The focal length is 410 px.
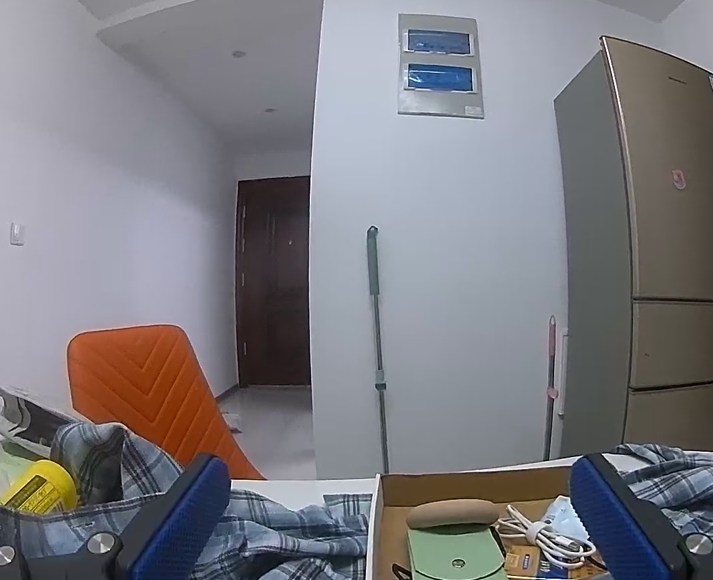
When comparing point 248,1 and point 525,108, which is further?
point 248,1

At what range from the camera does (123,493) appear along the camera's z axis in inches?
9.42

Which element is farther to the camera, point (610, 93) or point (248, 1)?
point (248, 1)

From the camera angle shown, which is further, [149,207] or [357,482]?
[149,207]

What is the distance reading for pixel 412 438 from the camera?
4.677 feet

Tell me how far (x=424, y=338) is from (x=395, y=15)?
1.355 meters

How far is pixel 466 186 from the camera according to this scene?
4.717 feet

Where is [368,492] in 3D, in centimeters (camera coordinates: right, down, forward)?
(1.1, 23.6, 43.9)

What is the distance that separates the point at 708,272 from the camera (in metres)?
0.877

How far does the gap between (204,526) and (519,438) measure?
1550mm

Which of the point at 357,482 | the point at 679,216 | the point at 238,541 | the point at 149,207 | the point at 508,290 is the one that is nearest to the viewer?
the point at 238,541

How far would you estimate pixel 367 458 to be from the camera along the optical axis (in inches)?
56.43

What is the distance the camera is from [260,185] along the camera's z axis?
4198 millimetres

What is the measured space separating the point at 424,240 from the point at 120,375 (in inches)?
42.23

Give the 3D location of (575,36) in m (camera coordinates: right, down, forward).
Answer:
(0.945, -1.204, 1.418)

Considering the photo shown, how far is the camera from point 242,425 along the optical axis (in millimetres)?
2953

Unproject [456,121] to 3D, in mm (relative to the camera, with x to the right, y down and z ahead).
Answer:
(366, -653, 1445)

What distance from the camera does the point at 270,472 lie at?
212.2 cm

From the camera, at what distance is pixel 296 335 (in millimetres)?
4105

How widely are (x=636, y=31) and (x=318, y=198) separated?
1812 mm

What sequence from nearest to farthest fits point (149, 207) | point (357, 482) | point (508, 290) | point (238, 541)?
point (238, 541)
point (357, 482)
point (508, 290)
point (149, 207)

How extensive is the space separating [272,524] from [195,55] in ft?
8.705

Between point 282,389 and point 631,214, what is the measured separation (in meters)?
3.670
